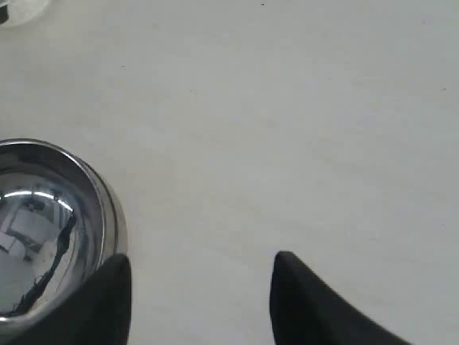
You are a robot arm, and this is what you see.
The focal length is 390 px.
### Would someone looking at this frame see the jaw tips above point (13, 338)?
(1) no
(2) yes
(2) yes

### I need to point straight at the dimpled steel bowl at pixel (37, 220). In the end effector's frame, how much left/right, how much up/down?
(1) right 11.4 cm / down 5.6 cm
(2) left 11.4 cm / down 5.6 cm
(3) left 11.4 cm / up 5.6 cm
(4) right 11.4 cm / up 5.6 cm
(2) left 11.4 cm / down 5.6 cm

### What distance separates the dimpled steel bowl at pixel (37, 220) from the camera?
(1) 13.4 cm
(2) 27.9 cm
(2) 27.9 cm

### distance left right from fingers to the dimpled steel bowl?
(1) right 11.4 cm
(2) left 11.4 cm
(2) left 11.4 cm

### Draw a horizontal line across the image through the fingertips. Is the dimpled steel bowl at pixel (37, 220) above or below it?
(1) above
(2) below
(1) above

